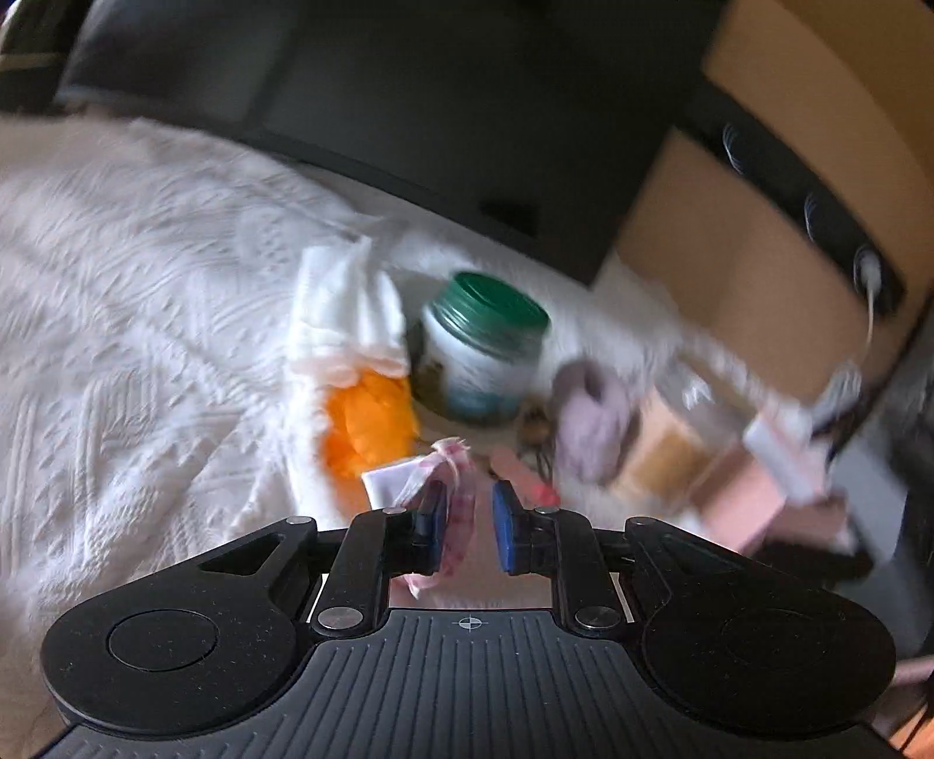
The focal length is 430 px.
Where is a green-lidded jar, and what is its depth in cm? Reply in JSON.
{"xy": [484, 330], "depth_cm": 25.1}
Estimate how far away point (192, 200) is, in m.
0.281
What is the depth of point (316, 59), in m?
0.324
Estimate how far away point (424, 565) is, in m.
0.095
